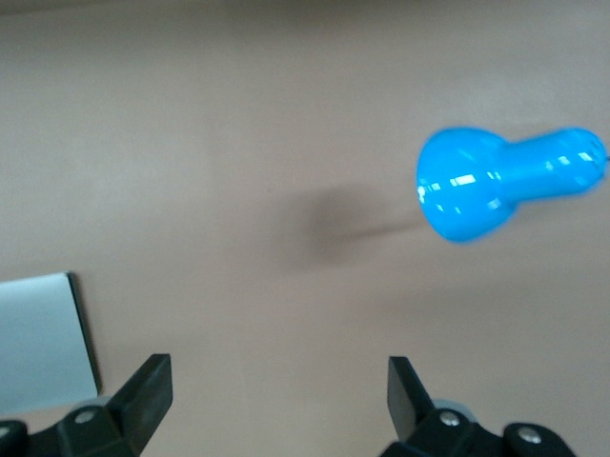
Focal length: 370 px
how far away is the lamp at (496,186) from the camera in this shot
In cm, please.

31.3

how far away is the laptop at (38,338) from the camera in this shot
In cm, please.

58.4

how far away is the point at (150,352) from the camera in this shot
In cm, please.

59.9

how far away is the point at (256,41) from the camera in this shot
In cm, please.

55.7

